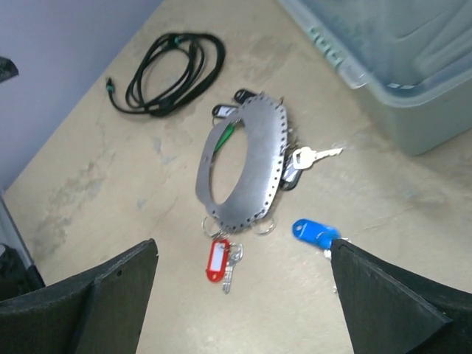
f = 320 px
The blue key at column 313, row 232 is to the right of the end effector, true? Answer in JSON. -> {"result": true}
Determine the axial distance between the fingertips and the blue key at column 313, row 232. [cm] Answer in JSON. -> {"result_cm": 10}
